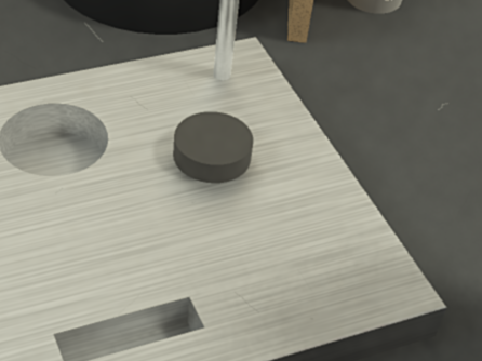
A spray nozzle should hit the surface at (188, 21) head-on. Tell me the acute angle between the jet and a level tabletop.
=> 0 degrees
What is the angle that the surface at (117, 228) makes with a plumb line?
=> 90 degrees
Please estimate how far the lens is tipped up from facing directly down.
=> 46 degrees
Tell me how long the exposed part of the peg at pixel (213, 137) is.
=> 0.9 cm
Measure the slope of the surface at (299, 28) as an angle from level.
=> 90 degrees
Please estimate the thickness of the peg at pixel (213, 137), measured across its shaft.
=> 2.9 cm
